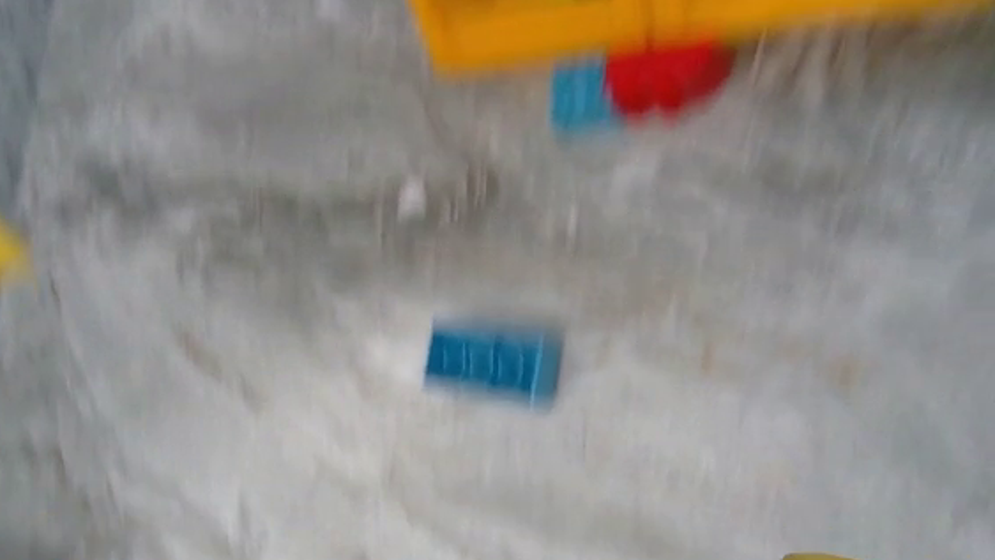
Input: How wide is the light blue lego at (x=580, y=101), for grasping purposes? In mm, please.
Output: approx. 27 mm
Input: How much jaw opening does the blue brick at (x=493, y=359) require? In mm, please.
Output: approx. 31 mm
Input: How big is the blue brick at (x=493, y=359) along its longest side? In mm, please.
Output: approx. 66 mm
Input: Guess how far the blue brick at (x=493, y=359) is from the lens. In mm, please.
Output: approx. 331 mm
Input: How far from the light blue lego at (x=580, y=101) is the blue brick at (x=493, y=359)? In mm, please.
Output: approx. 130 mm
